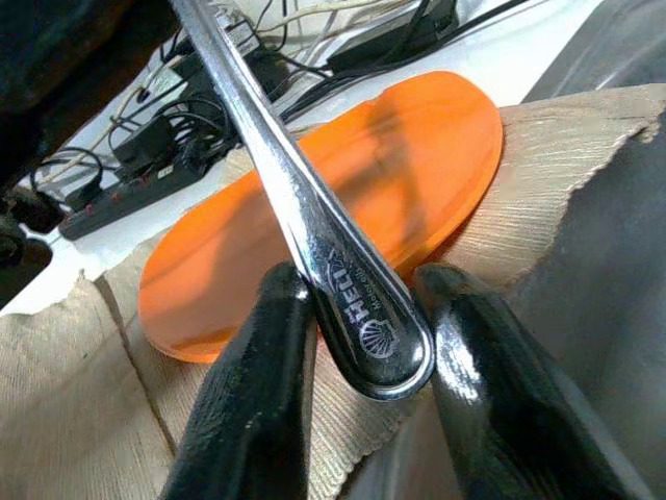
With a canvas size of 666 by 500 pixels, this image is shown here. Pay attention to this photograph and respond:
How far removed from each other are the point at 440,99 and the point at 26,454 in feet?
0.874

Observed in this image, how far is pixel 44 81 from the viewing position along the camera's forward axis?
87 mm

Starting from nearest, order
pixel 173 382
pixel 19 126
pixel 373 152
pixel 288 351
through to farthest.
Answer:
1. pixel 288 351
2. pixel 19 126
3. pixel 173 382
4. pixel 373 152

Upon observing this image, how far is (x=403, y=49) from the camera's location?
0.411 m

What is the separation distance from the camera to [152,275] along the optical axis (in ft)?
0.842

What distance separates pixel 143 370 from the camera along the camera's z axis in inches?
7.42

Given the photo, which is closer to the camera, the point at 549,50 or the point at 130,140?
the point at 549,50

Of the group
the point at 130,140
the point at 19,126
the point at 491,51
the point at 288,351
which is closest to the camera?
the point at 288,351

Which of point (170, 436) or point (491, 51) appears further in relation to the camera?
point (491, 51)

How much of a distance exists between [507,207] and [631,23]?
18.9 cm

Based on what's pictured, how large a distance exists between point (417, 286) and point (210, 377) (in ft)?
0.153

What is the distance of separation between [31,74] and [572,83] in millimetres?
242

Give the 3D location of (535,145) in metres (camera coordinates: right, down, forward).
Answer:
(0.081, -0.038, 0.163)

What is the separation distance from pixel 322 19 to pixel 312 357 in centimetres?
54.8

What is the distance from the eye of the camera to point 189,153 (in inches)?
19.39

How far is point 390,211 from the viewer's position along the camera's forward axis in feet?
0.635

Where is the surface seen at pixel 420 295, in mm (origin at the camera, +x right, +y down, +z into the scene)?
(19, 11, 86)

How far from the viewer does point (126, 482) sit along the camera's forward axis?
0.441 ft

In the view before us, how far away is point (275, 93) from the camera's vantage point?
0.573m

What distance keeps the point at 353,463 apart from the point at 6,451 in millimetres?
189

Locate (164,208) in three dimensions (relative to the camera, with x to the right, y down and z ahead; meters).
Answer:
(-0.188, -0.038, 0.471)

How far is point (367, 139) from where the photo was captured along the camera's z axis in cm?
27.1

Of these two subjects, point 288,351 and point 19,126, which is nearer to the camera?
point 288,351
